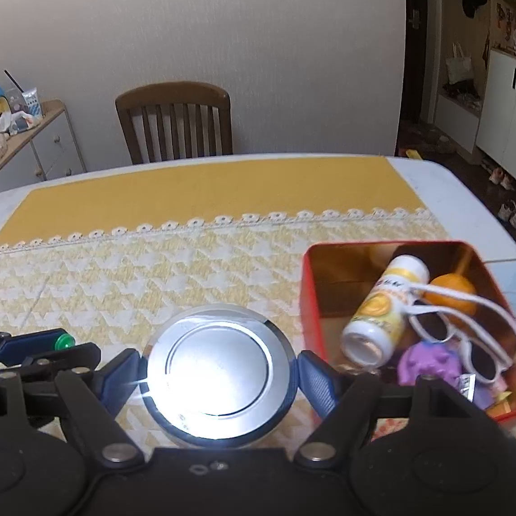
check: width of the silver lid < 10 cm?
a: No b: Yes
b
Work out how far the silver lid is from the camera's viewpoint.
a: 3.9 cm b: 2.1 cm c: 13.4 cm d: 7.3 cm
c
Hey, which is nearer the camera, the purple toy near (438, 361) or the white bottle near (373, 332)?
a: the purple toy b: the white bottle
a
